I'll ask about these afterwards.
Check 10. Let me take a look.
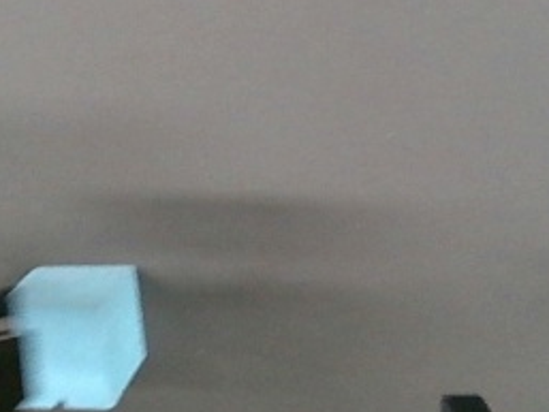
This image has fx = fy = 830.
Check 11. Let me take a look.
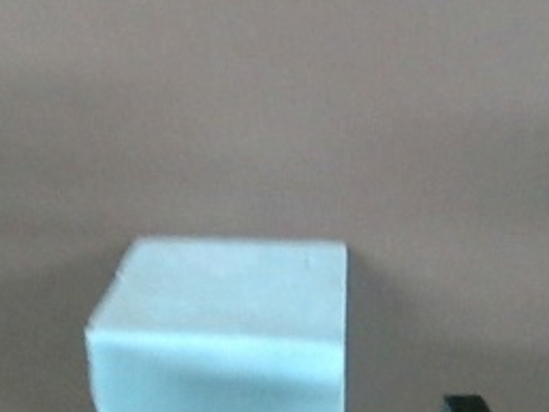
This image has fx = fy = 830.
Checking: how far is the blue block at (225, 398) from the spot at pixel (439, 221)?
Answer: around 9.2 cm
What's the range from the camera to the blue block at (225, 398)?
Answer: around 17.6 cm
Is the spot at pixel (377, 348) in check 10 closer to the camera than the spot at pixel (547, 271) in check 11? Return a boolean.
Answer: false
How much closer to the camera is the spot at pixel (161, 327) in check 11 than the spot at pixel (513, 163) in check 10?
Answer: 26.5 cm
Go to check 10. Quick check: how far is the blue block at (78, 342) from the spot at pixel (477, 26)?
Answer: around 25.9 cm
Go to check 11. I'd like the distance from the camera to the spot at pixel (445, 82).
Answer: around 22.6 cm
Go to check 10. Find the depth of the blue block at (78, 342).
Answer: around 42.4 cm
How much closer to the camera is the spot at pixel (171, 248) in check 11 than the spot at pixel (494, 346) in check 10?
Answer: 23.9 cm
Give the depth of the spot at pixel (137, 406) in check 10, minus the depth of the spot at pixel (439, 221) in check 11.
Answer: 27.3 cm
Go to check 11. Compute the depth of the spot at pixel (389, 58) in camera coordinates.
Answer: around 22.5 cm
